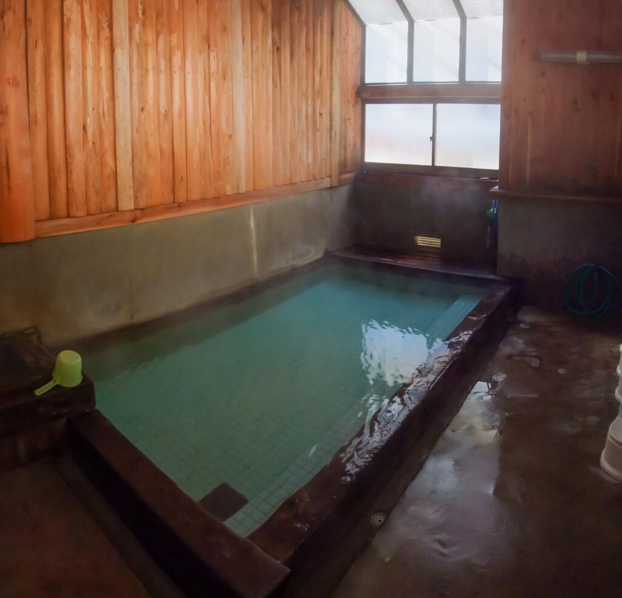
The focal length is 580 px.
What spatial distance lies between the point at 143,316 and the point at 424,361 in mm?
2250

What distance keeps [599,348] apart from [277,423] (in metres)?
2.40

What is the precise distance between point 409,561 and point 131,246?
3139 mm

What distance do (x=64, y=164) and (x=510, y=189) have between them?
359cm

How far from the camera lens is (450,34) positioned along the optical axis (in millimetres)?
6273

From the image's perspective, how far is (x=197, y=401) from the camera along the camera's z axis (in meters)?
3.61

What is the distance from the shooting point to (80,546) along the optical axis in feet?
7.89

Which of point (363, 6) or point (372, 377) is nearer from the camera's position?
point (372, 377)

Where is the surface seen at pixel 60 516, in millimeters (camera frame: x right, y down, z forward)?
(-1116, 967, 2584)

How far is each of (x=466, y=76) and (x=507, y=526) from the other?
5.20 metres

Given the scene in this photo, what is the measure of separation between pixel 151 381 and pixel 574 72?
4.01 metres

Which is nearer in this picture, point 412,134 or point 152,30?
point 152,30

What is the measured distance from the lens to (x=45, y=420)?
9.62 feet

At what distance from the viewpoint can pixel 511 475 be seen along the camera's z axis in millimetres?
2768

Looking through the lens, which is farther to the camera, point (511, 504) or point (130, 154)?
point (130, 154)

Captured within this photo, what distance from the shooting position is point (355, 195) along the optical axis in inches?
285

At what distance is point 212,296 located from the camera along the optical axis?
17.3ft

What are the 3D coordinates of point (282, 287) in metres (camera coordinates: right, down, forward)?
(-0.28, -0.11, 5.76)

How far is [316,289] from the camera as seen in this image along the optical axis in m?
5.82

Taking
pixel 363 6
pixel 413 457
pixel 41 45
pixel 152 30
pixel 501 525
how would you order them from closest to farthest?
pixel 501 525 → pixel 413 457 → pixel 41 45 → pixel 152 30 → pixel 363 6

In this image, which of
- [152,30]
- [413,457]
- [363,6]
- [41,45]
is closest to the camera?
[413,457]

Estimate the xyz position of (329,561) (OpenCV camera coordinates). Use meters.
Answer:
(0.07, 1.04, 2.30)

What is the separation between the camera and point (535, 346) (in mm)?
4242
